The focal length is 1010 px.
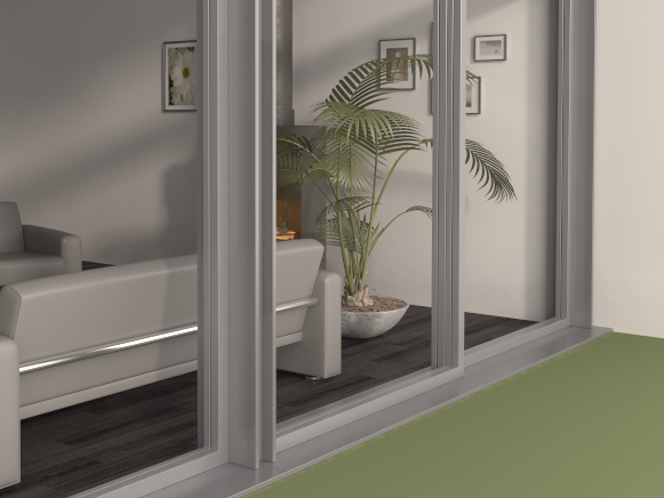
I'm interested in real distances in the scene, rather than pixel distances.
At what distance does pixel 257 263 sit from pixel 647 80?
3.36 meters

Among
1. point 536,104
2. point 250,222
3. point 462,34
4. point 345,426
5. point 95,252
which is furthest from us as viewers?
point 95,252

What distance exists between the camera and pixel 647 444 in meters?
4.19

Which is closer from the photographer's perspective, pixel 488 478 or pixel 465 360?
pixel 488 478

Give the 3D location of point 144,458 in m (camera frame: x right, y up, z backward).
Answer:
(-0.71, -0.79, -3.88)

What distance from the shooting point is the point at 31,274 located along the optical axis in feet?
20.3

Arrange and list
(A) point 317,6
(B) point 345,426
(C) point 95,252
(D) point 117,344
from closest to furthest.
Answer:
(D) point 117,344 < (B) point 345,426 < (A) point 317,6 < (C) point 95,252

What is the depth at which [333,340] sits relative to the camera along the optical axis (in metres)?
5.00

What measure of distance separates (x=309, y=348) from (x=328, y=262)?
2.53 metres

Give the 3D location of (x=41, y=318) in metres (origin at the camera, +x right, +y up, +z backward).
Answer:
(-1.03, -0.25, -3.56)

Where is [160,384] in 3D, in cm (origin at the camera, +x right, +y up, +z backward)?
(-83, -65, -494)

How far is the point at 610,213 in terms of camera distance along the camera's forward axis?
626 centimetres

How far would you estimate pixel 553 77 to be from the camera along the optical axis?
6.26 meters

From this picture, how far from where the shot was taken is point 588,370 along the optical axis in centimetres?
536

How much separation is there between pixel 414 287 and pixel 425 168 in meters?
0.83

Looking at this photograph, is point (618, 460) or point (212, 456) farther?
point (618, 460)

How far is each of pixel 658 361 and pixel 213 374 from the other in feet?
9.35

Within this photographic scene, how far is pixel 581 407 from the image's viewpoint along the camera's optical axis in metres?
4.70

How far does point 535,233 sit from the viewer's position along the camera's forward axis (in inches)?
258

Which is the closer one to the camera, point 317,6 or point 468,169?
point 468,169

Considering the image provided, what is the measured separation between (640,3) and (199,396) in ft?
12.3

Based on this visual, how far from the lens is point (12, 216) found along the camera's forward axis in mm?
6809

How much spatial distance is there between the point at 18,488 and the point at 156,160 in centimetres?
515
